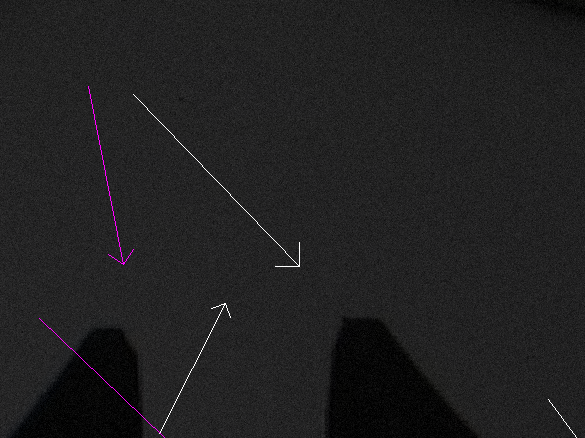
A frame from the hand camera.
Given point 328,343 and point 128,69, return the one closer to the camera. point 328,343
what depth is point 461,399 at approx. 37.0 cm
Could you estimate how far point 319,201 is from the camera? approx. 41.5 cm
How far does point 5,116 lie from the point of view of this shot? approx. 42.8 cm
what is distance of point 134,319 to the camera approx. 37.8 cm
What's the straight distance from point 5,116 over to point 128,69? approx. 5.4 cm
